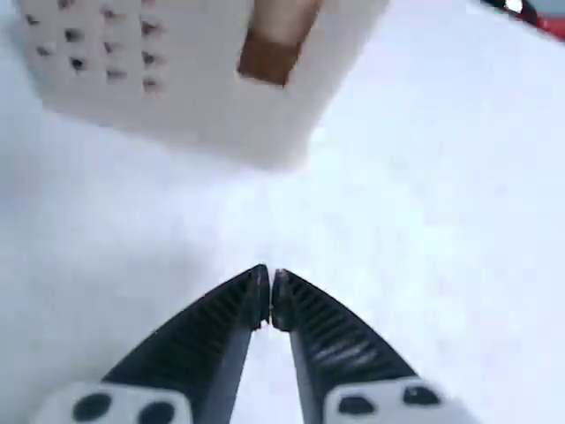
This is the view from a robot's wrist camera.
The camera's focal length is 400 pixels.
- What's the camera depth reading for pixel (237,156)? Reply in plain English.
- 0.215 meters from the camera.
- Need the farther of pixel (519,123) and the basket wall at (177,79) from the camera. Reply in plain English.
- Pixel (519,123), I'd say.
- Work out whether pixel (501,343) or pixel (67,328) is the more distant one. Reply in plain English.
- Pixel (501,343) lies farther out.
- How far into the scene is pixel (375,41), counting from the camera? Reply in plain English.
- The camera is 0.296 meters from pixel (375,41).
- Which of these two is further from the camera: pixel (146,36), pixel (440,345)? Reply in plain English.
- Pixel (440,345) is more distant.
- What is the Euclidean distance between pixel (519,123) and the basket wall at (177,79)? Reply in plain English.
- Best guess: 0.259 meters.
